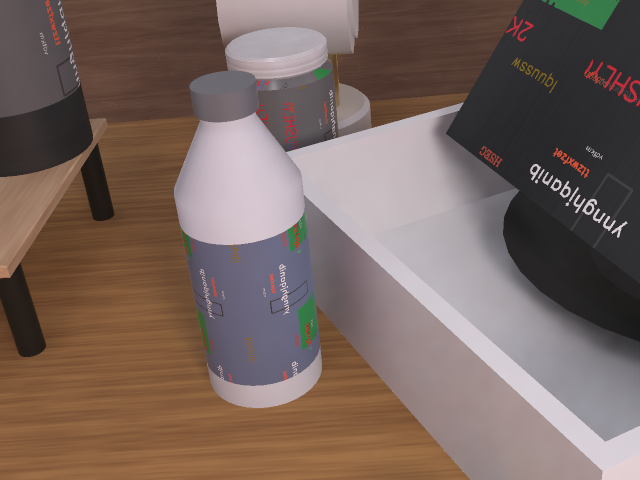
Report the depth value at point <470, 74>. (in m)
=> 1.036
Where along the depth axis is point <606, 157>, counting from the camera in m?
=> 0.442
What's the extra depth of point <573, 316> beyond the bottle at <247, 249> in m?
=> 0.087
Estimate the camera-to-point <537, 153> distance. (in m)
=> 0.478
